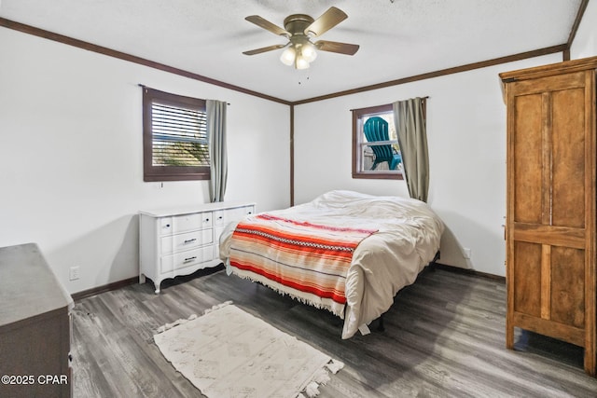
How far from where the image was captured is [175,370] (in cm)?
189

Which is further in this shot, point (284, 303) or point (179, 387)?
point (284, 303)

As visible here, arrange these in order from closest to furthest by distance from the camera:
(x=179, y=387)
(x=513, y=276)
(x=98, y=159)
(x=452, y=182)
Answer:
(x=179, y=387) → (x=513, y=276) → (x=98, y=159) → (x=452, y=182)

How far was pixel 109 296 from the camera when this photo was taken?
2.99 m

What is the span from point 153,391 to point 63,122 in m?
2.60

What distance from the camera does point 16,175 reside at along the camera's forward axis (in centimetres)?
258

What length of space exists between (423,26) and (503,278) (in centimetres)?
291

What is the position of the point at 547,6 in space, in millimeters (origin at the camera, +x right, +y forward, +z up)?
(1993, 2320, 1541)

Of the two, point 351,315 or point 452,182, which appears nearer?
point 351,315

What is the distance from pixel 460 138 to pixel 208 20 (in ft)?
10.3

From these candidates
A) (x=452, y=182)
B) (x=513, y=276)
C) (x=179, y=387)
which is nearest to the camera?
(x=179, y=387)

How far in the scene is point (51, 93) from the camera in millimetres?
2746

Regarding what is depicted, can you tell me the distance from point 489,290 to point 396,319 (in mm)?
1369

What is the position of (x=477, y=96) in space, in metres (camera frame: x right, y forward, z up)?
(2.16, 3.51, 1.24)

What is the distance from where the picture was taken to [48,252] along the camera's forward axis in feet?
9.07

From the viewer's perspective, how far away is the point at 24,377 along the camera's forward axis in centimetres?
88

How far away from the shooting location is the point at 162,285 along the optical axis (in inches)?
129

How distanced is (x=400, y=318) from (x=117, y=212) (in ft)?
10.2

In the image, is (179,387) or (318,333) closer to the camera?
(179,387)

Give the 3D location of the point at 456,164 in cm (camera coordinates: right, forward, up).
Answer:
(202, 370, 44)

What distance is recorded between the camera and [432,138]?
152 inches

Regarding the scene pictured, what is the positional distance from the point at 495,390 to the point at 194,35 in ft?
11.9

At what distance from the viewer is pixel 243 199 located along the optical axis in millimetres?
4672
